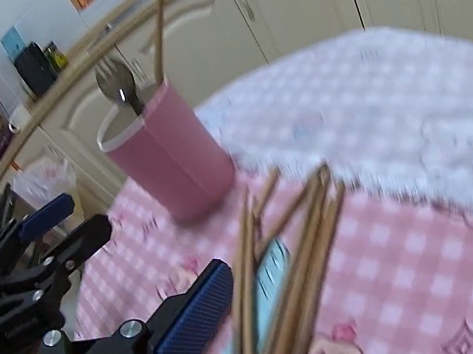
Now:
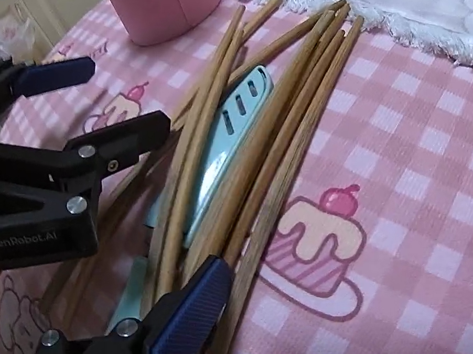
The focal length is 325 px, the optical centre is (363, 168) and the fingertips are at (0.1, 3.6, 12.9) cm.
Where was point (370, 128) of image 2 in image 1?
[358, 276]
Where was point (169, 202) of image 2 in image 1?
[239, 350]
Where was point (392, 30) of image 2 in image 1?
[364, 187]
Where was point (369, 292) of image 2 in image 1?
out of view
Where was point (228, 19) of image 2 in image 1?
[242, 197]
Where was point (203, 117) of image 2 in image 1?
[246, 286]
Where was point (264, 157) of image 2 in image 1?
[293, 311]
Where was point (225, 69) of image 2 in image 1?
[252, 248]
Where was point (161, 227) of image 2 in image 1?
out of view
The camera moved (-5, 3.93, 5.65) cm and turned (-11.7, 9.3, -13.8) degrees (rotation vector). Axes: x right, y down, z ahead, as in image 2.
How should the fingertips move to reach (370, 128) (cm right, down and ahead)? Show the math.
Same point in image 1: (358, 276)
Lens distortion: small
With the camera's turn undone = (358, 276) rotated by (11.7, -9.3, 13.8) degrees = (289, 198)
Parallax in x = 289 - 370 = -81 px
Pixels from centre = 289 - 363 = -74 px
Depth = (focal length · move right - pixels from centre · move ahead) / parallax = (325 · (-5) - (-74) · 5.65) / (-81) = (-1625 - (-418.1)) / (-81) = -1206.9 / (-81) = 14.9 cm
Right of the camera = (x - centre x) · depth / focal length = (370 - 363) · 14.9 / 325 = 0.3 cm
Down from the camera = (y - centre y) · depth / focal length = (128 - 168) · 14.9 / 325 = -1.8 cm
Offset = (right, down, depth) - fingertips = (0.3, -1.8, 14.9) - (0.1, 3.6, 12.9) = (0.2, -5.4, 2.0) cm
Between the fingers? no
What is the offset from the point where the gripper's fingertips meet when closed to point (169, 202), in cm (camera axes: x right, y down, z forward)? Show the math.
Same point in image 1: (239, 350)
Lens distortion: too large to triangulate
Depth by eye ≈ 11.6 cm
Right of the camera ≈ -8.0 cm
Down from the camera ≈ 1.4 cm
Offset = (right, down, depth) - fingertips = (-8.0, 1.4, 11.6) - (0.1, 3.6, 12.9) = (-8.1, -2.2, -1.3) cm
Between the fingers? no
